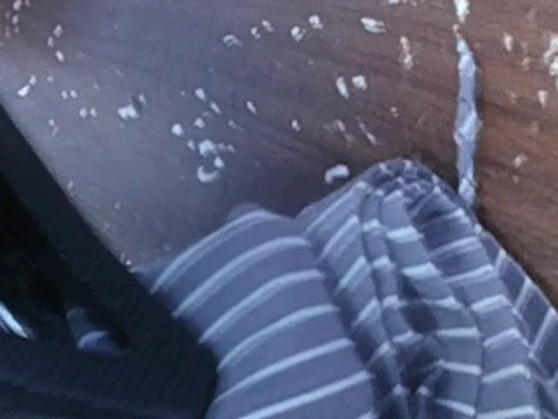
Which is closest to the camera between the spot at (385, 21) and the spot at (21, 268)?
The spot at (21, 268).

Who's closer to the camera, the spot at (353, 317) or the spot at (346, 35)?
The spot at (353, 317).

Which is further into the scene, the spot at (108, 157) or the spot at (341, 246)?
The spot at (108, 157).

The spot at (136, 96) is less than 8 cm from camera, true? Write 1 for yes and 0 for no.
0

